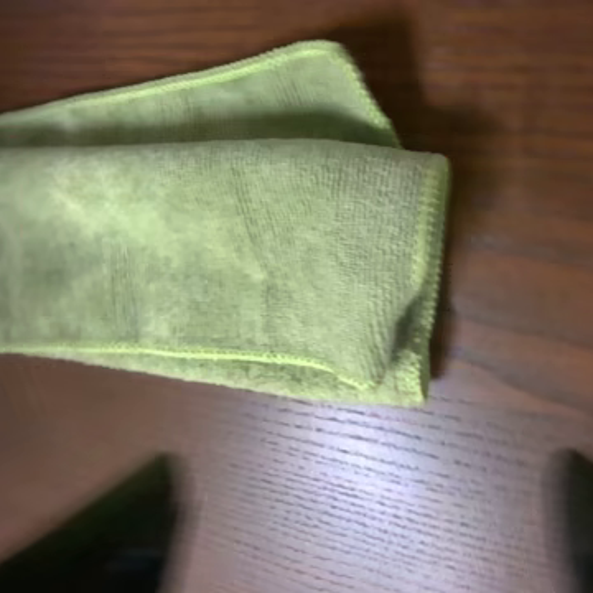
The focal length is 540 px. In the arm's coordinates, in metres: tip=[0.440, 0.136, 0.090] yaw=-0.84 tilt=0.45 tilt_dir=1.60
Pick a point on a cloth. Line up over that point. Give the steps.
Cloth: pixel (173, 228)
Where the gripper would land: (461, 354)
Gap right in the image ≈ -0.106 m
Gap up in the image ≈ 0.044 m
Image right, in the arm's axes = (cos(yaw), sin(yaw)) = (cos(-0.84), sin(-0.84)) = (0.667, -0.745)
Image up, in the arm's axes = (-sin(yaw), cos(yaw)) = (0.745, 0.667)
Move = gap right × image right + gap up × image up = -0.106 × (0.667, -0.745) + 0.044 × (0.745, 0.667) = (-0.038, 0.108) m
Goal = tip + move = (0.440, 0.136) + (-0.038, 0.108) = (0.402, 0.244) m
Length of the move = √((-0.038)² + 0.108²) = 0.114 m
Lined up to begin with (within 0.02 m)? 0.114 ≥ 0.02, so no
